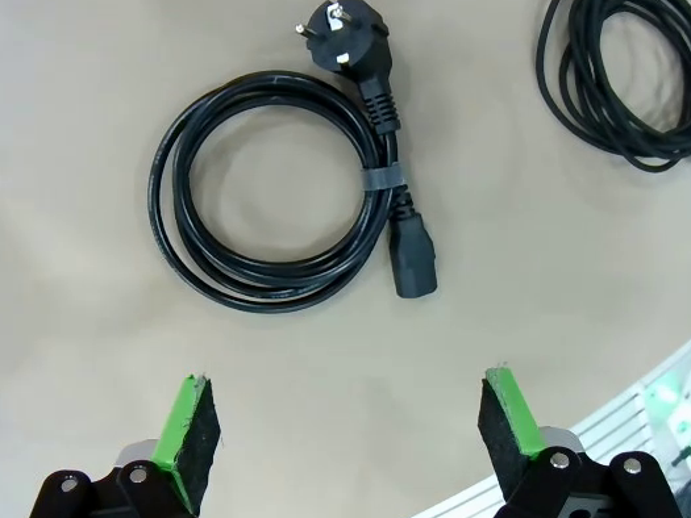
Input: depth from camera for the point at 481,155
Output: 252 mm
Input: depth of the point at 51,50
Output: 220 mm
Input: The point at 510,266 or the point at 75,487: which one is nearer the camera?
Output: the point at 75,487
Input: Is the point at 9,96 less than 100 mm from the camera? Yes or no?
Output: no
